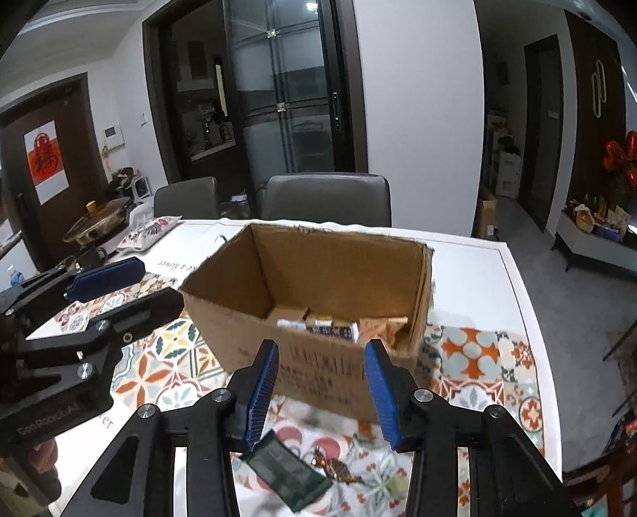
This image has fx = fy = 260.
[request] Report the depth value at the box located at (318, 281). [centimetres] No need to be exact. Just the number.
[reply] 35
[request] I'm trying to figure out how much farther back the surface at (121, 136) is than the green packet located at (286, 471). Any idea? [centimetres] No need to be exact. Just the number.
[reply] 145
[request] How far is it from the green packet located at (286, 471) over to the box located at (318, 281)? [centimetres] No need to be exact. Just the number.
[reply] 24
